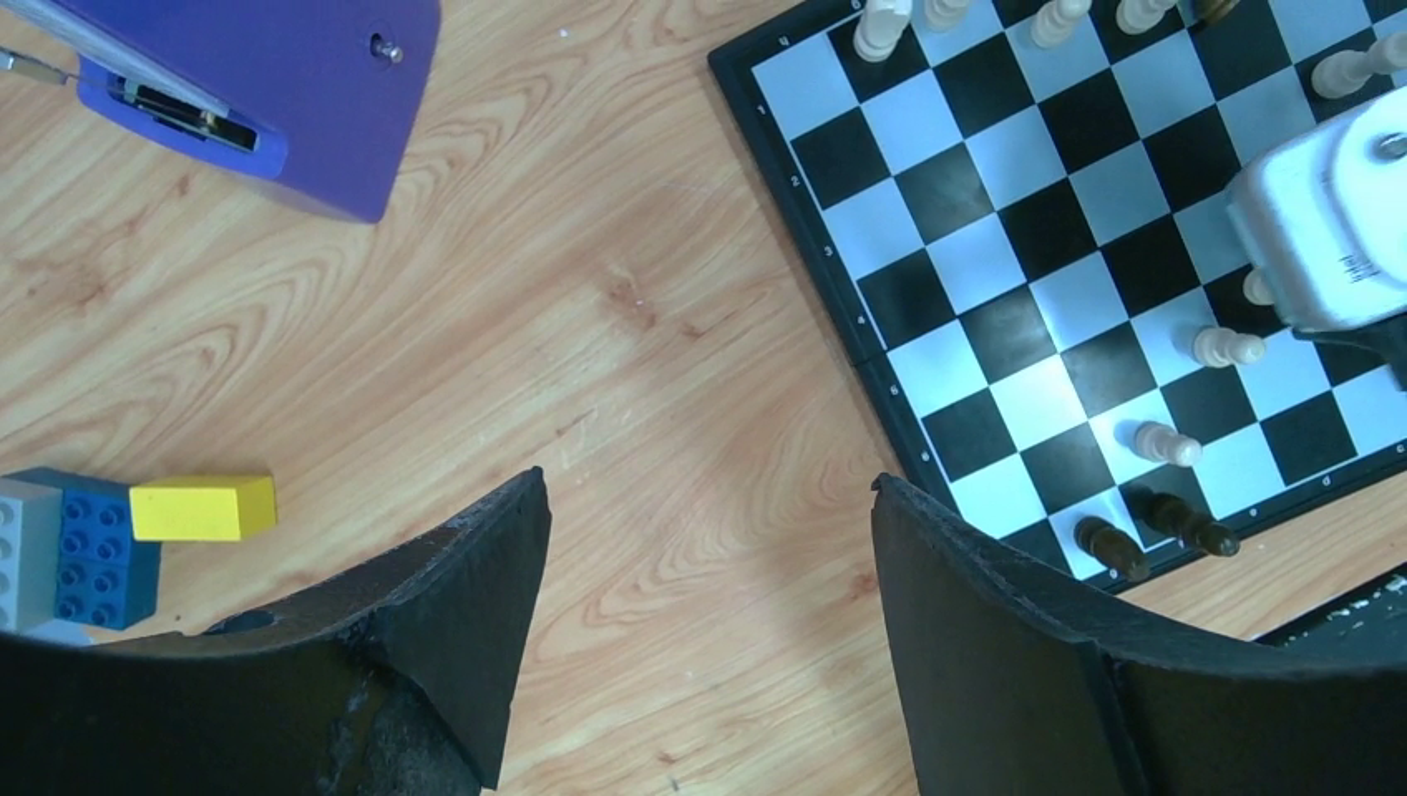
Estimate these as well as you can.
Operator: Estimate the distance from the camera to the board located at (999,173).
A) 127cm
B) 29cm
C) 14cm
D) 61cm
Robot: B
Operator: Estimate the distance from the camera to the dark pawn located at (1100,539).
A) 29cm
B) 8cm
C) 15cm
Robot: A
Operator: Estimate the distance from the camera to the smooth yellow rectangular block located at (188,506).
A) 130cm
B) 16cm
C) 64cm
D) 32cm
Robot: D
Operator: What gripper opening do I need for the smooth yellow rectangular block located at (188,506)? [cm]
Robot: 3cm
